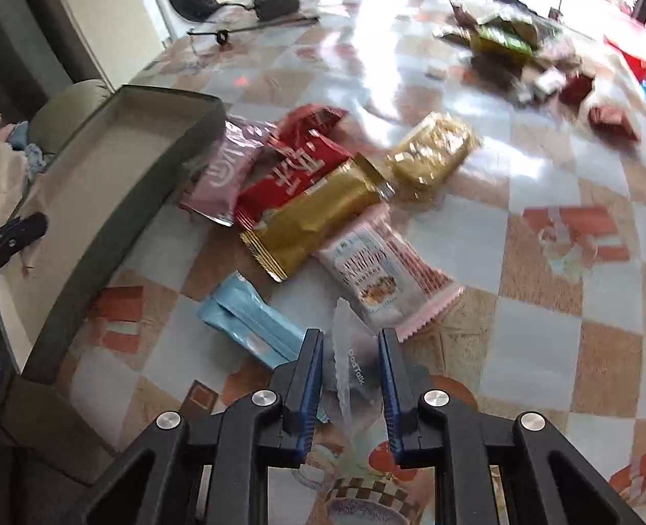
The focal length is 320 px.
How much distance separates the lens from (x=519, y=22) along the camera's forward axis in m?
0.275

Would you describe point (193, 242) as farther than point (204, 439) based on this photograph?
Yes

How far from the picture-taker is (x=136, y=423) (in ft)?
0.523

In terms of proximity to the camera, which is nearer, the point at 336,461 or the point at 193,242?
the point at 336,461

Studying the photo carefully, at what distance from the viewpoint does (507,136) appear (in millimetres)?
218

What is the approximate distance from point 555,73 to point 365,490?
0.441 m

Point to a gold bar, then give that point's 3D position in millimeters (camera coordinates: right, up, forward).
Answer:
[318, 214], at (-3, 29, 189)

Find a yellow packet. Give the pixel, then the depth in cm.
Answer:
(433,150), 20.2 cm

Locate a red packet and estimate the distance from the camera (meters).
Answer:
[297, 168], 0.203 meters

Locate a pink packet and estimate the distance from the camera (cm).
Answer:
(228, 173), 20.1 cm

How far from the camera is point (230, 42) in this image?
35.9cm

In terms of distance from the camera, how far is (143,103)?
29.9 cm

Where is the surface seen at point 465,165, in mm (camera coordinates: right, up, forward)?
(105, 72, 210)

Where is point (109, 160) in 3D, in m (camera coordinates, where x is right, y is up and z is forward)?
(-0.237, 0.109, 0.277)

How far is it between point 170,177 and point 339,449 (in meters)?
0.225

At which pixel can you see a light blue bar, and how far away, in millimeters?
(251, 322), 160 millimeters

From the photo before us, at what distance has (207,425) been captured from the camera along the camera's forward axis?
0.070 m

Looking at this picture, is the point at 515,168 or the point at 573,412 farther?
the point at 515,168

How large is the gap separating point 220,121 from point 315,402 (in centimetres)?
24.3

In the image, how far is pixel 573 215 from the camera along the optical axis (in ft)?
0.590

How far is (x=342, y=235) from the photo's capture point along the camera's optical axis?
185mm

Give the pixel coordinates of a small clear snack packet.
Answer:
(351, 368)

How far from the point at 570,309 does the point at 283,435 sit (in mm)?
188
